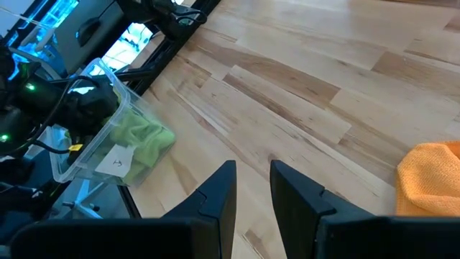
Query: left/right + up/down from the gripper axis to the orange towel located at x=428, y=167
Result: Right by 19.9 centimeters, down by 7.0 centimeters.
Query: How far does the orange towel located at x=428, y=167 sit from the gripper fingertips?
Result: 24.4 centimeters.
